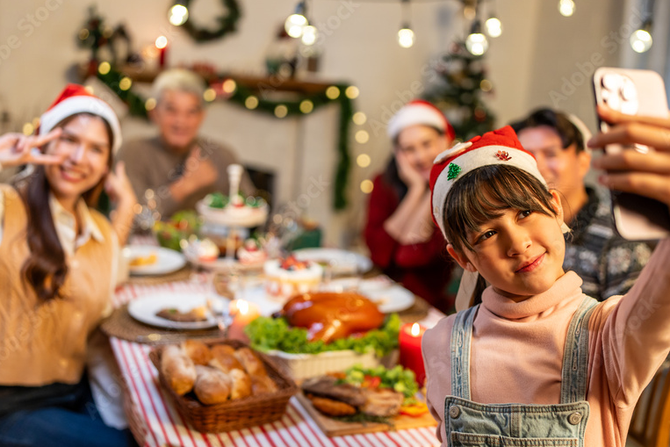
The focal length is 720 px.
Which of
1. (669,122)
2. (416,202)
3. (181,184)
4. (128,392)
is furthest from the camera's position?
(181,184)

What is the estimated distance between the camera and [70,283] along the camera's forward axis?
2075 mm

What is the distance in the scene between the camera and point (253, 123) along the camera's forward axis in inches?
208

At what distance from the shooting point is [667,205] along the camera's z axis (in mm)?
737

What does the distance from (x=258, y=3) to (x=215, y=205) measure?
265 centimetres

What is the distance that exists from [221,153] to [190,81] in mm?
486

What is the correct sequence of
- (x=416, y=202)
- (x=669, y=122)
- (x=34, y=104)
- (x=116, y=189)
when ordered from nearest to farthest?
1. (x=669, y=122)
2. (x=116, y=189)
3. (x=416, y=202)
4. (x=34, y=104)

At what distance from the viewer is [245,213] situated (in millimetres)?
2853

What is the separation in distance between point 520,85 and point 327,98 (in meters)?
1.69

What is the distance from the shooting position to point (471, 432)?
3.41ft

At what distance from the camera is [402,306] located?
7.69 ft

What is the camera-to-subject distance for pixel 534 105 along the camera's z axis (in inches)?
227

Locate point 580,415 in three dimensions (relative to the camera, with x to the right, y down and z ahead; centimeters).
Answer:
(34, 27, 99)

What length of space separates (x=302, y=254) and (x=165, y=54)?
8.24 feet

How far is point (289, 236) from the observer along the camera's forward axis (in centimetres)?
307

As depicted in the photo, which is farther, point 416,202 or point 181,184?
point 181,184

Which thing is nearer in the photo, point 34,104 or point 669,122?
point 669,122

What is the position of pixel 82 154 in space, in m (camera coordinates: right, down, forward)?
(-0.73, -0.20, 2.12)

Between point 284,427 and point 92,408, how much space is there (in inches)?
31.1

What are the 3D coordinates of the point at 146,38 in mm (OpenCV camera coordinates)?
(-1257, -1235, 4855)

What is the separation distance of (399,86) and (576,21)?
4.51ft

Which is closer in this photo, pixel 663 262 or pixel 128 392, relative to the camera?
pixel 663 262

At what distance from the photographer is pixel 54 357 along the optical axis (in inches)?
80.9
